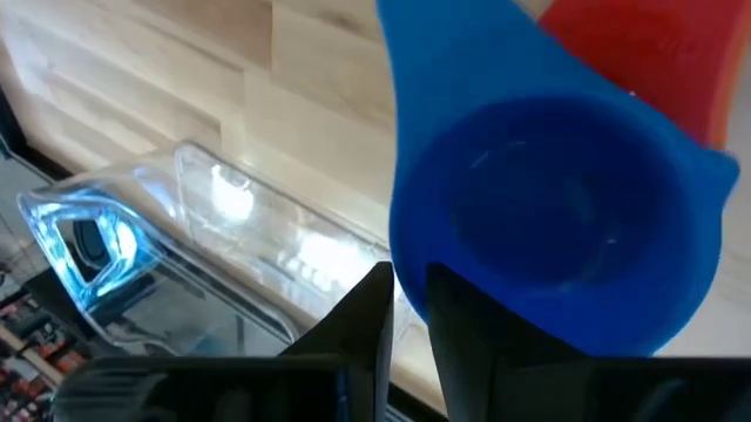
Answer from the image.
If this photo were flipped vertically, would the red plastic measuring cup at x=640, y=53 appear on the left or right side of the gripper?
right

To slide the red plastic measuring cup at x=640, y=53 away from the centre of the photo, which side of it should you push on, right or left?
left

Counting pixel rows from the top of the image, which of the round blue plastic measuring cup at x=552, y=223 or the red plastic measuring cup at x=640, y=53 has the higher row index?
the round blue plastic measuring cup

